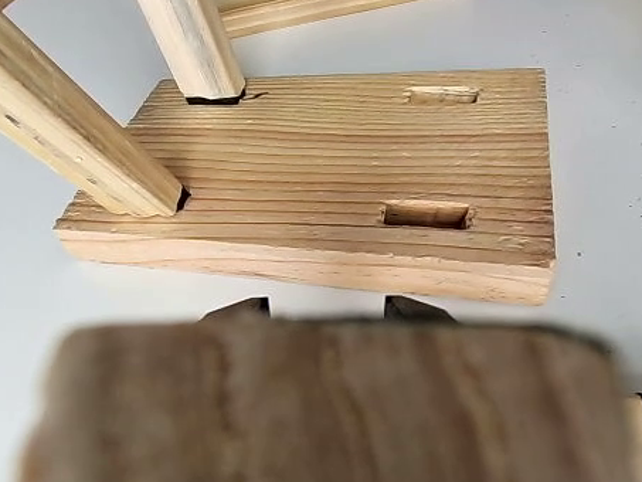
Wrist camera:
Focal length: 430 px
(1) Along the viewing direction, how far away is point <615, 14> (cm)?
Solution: 30.1 centimeters, roughly.
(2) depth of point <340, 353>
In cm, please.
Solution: The depth is 8.1 centimeters.
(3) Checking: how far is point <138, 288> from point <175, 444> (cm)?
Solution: Best guess: 16.7 centimeters.
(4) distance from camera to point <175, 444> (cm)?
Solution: Roughly 6.4 centimeters.
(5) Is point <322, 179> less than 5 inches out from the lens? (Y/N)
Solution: N
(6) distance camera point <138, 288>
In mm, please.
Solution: Point <138, 288> sits about 216 millimeters away.
